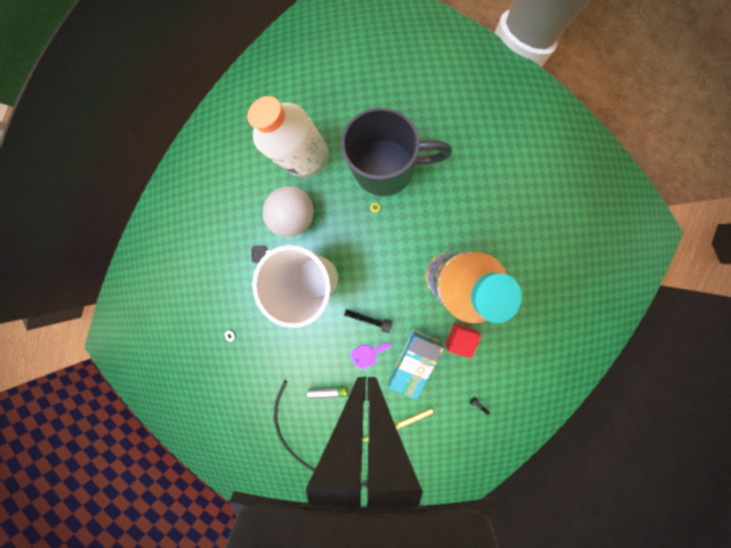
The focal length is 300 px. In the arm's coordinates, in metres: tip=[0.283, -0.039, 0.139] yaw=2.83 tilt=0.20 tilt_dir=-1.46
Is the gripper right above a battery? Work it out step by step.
Battery: at (328, 392)
Where the gripper would land: (381, 314)
Error right in the image ≈ -0.061 m
Error up in the image ≈ -0.100 m
Image right, in the arm's axes = (cos(yaw), sin(yaw)) = (cos(2.83), sin(2.83)) = (-0.952, 0.307)
Image up, in the arm's axes = (-sin(yaw), cos(yaw)) = (-0.307, -0.952)
Move = error right × image right + error up × image up = -0.061 × (-0.952, 0.307) + (-0.100) × (-0.307, -0.952) = (0.089, 0.076) m
Goal = tip + move = (0.283, -0.039) + (0.089, 0.076) = (0.372, 0.037) m
Distance to move = √(0.089² + 0.076²) = 0.117 m
Lined up (within 0.02 m)? 0.117 ≥ 0.02, so no
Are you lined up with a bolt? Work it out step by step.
Bolt: at (366, 319)
Where the gripper would land: (381, 314)
Error right in the image ≈ -0.017 m
Error up in the image ≈ -0.005 m
Image right, in the arm's axes = (cos(yaw), sin(yaw)) = (cos(2.83), sin(2.83)) = (-0.952, 0.307)
Image up, in the arm's axes = (-sin(yaw), cos(yaw)) = (-0.307, -0.952)
Move = error right × image right + error up × image up = -0.017 × (-0.952, 0.307) + (-0.005) × (-0.307, -0.952) = (0.018, 0.000) m
Goal = tip + move = (0.283, -0.039) + (0.018, 0.000) = (0.301, -0.039) m
Distance to move = √(0.018² + 0.000²) = 0.018 m
Lined up (within 0.02 m)? 0.018 < 0.02, so yes
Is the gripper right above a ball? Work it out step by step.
Ball: at (288, 211)
Where the gripper would land: (381, 314)
Error right in the image ≈ -0.095 m
Error up in the image ≈ 0.112 m
Image right, in the arm's axes = (cos(yaw), sin(yaw)) = (cos(2.83), sin(2.83)) = (-0.952, 0.307)
Image up, in the arm's axes = (-sin(yaw), cos(yaw)) = (-0.307, -0.952)
Move = error right × image right + error up × image up = -0.095 × (-0.952, 0.307) + 0.112 × (-0.307, -0.952) = (0.056, -0.136) m
Goal = tip + move = (0.283, -0.039) + (0.056, -0.136) = (0.339, -0.175) m
Distance to move = √(0.056² + (-0.136)²) = 0.147 m
Lined up (within 0.02 m)? 0.147 ≥ 0.02, so no
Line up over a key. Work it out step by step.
Key: at (367, 355)
Where the gripper would land: (381, 314)
Error right in the image ≈ -0.016 m
Error up in the image ≈ -0.051 m
Image right, in the arm's axes = (cos(yaw), sin(yaw)) = (cos(2.83), sin(2.83)) = (-0.952, 0.307)
Image up, in the arm's axes = (-sin(yaw), cos(yaw)) = (-0.307, -0.952)
Move = error right × image right + error up × image up = -0.016 × (-0.952, 0.307) + (-0.051) × (-0.307, -0.952) = (0.031, 0.044) m
Goal = tip + move = (0.283, -0.039) + (0.031, 0.044) = (0.314, 0.005) m
Distance to move = √(0.031² + 0.044²) = 0.054 m
Lined up before moving (within 0.02 m)? 0.054 ≥ 0.02, so no
